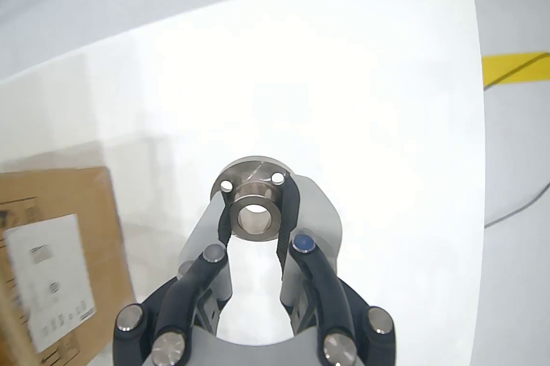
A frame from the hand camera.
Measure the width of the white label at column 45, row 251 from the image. 7.3 cm
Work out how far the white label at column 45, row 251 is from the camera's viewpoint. 22.7 cm
